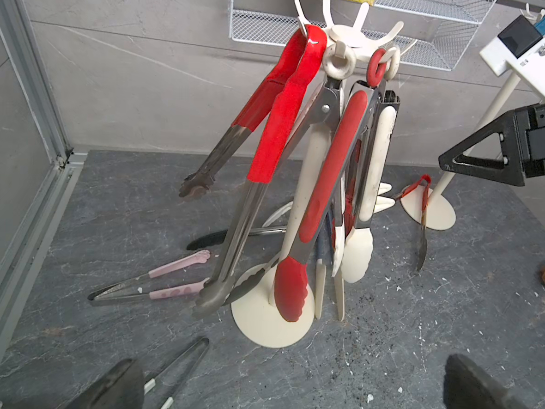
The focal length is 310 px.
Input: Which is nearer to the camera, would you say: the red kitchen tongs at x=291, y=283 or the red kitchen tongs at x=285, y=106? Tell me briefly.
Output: The red kitchen tongs at x=285, y=106 is closer to the camera.
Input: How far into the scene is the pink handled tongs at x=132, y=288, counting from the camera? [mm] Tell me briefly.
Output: Looks like 485 mm.
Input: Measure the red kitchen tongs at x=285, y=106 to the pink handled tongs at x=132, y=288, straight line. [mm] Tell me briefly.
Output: Around 395 mm.
